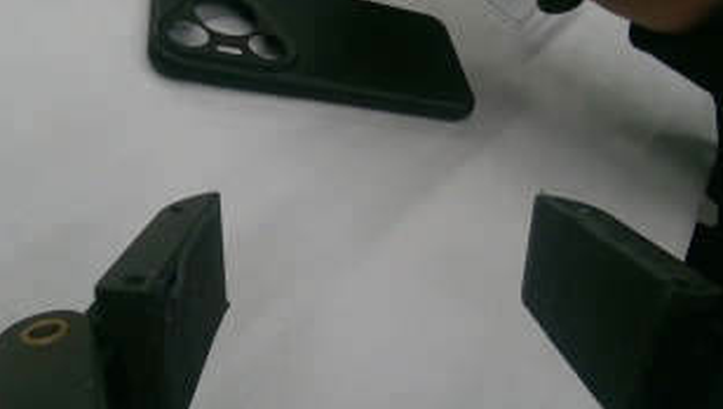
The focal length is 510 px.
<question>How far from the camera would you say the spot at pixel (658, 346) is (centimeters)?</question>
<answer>7.7</answer>
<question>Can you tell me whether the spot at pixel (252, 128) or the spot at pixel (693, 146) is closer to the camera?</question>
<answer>spot at pixel (252, 128)</answer>
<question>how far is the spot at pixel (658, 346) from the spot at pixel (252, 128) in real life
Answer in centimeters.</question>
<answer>17.7</answer>
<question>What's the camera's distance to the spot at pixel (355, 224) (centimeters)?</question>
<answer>21.3</answer>
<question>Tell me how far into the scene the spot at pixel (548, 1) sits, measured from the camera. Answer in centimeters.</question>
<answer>27.8</answer>
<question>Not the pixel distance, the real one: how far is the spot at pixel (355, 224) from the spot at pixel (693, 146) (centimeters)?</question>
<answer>27.7</answer>
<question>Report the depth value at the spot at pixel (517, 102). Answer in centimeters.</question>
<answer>31.1</answer>
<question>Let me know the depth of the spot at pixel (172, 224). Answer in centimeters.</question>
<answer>8.7</answer>
